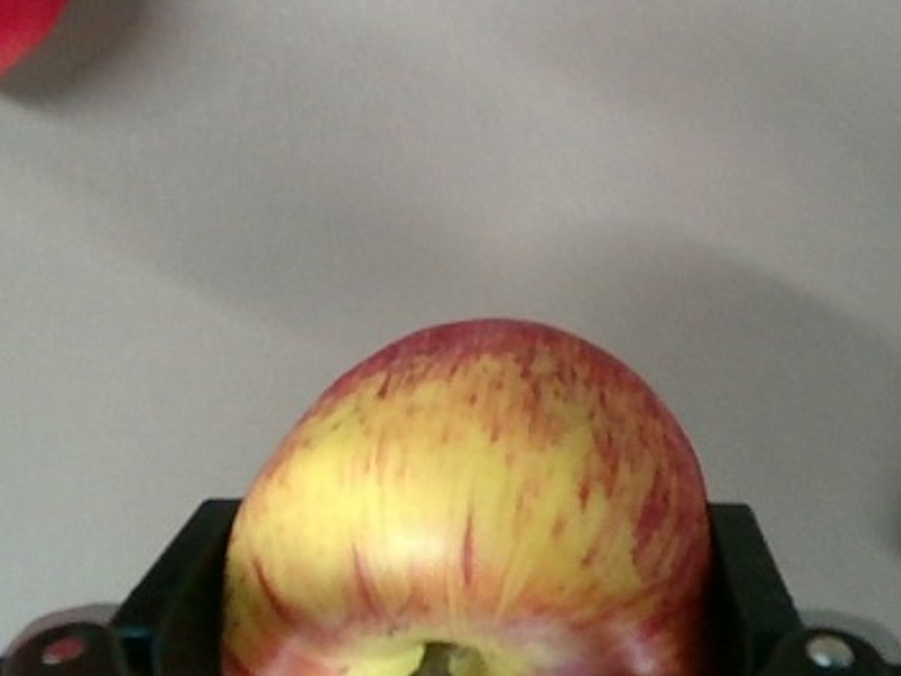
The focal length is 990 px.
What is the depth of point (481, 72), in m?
0.253
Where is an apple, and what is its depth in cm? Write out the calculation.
Pixel: (468, 547)
Edges: (228, 559), (708, 559)
Apparent size = 708 − 228 = 480 px
Real size ≈ 6.5 cm
Distance from the camera = focal length × real size ÷ apparent size = 990 × 6.5 ÷ 480 = 13.4 cm
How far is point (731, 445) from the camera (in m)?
0.273
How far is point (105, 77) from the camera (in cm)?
26.6
